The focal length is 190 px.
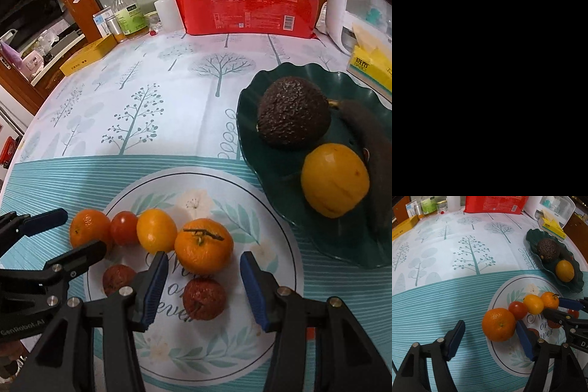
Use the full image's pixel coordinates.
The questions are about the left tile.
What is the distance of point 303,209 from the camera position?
118 millimetres

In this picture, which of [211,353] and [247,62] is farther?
[247,62]

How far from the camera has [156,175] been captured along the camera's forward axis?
0.562 feet

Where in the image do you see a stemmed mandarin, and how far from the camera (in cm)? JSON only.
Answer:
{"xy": [203, 250], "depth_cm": 10.8}

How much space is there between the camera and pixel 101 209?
0.173m

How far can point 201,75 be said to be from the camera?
216 millimetres

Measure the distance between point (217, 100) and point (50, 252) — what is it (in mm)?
276

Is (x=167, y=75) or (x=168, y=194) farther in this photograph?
(x=167, y=75)

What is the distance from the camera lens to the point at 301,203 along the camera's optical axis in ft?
0.397

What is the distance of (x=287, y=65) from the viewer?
161mm

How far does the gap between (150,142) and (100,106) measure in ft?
0.496

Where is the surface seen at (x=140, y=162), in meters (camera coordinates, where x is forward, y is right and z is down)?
(0.182, -0.058, -0.036)

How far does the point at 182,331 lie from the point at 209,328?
23 mm

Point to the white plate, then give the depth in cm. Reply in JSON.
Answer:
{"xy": [243, 339], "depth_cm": 10.7}

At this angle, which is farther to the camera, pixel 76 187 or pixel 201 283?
pixel 76 187

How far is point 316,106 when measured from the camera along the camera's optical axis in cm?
10.3

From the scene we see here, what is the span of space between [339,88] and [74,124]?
39.9 centimetres

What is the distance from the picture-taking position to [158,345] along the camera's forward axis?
0.117 m

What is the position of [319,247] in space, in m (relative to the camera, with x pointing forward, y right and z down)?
(0.097, 0.081, 0.033)
